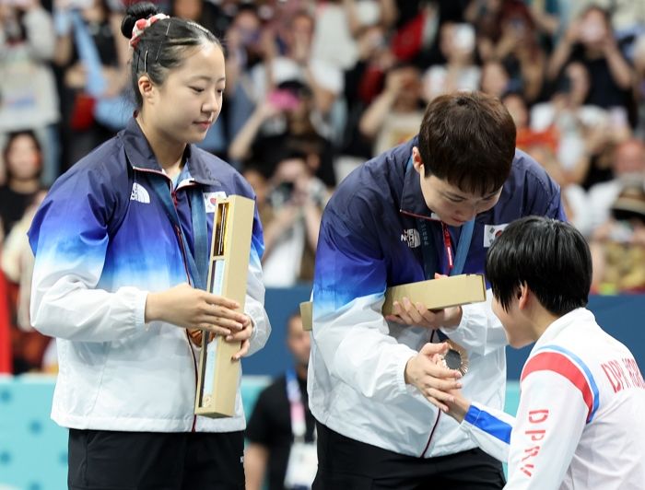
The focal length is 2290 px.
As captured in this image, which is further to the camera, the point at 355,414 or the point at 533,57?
the point at 533,57

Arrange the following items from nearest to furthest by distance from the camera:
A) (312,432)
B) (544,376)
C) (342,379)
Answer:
(544,376)
(342,379)
(312,432)

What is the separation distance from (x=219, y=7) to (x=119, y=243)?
35.5 ft

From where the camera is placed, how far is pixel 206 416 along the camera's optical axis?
645cm

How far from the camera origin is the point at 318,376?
23.8 feet

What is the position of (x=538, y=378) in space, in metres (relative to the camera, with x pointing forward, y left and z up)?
(5.56, -0.52, -0.32)

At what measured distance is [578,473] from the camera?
566cm

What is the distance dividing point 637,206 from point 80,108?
3963 mm

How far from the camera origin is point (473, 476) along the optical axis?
7031mm

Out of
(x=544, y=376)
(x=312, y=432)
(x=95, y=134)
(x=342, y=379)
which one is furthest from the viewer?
(x=95, y=134)

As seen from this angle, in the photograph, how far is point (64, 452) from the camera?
34.3 ft

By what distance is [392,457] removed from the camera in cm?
692

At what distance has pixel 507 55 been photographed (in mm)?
17016

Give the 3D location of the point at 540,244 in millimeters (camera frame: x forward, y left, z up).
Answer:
(5844, -557, 1)

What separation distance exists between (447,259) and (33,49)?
10.1 meters

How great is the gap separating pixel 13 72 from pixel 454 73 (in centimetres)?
323

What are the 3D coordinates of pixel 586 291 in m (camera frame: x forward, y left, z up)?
(5.96, -0.69, -0.12)

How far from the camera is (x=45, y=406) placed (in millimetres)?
10523

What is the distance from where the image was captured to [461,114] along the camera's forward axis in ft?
20.7

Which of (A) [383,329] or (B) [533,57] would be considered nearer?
(A) [383,329]

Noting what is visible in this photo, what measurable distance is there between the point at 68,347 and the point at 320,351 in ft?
2.98

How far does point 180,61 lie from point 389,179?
2.62 feet

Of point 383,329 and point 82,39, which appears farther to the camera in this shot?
point 82,39
